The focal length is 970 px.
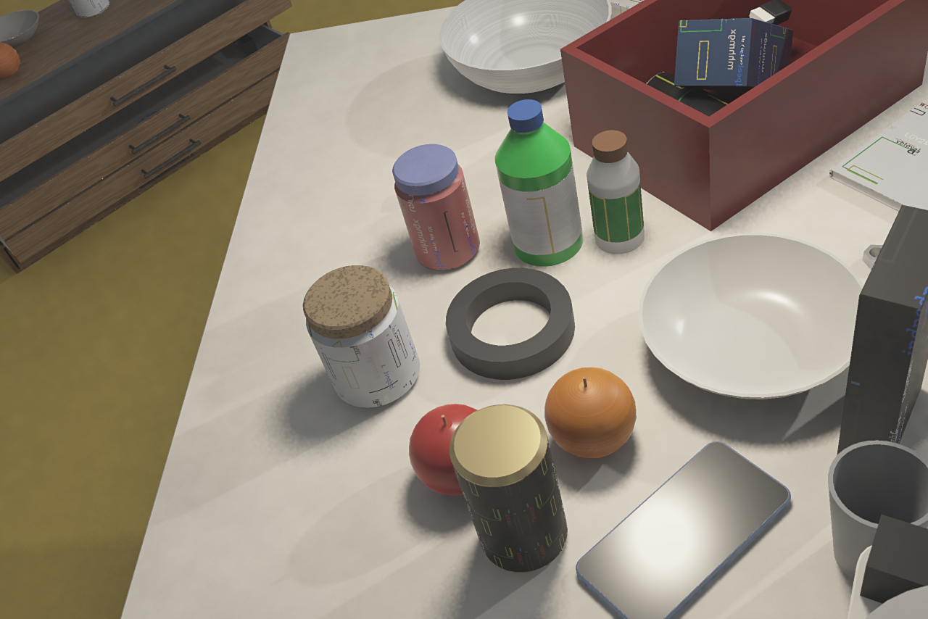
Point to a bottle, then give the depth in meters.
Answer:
(539, 188), 0.849 meters

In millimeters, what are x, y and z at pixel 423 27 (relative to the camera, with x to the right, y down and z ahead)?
(-53, -372, 1272)

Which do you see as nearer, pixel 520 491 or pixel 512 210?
pixel 520 491

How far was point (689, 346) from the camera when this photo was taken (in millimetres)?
810

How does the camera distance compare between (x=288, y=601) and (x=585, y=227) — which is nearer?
(x=288, y=601)

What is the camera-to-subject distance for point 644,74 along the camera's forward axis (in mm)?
1024

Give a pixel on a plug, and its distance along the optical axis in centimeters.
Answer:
[772,12], 98.5 centimeters

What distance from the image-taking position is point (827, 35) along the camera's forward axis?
3.437ft

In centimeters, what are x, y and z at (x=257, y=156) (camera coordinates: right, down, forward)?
(-24.4, -18.0, 113.9)

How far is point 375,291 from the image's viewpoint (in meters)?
0.784

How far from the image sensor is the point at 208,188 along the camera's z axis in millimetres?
2536

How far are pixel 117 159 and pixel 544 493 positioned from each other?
6.518 feet

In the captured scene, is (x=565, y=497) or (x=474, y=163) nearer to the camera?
(x=565, y=497)

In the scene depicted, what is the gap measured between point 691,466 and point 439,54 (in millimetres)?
688

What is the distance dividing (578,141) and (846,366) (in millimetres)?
407

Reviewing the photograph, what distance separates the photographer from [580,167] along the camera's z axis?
1.010 meters

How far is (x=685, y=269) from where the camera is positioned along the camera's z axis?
83.9 centimetres

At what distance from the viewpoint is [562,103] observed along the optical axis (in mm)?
1094

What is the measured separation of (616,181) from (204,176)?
192.9 cm
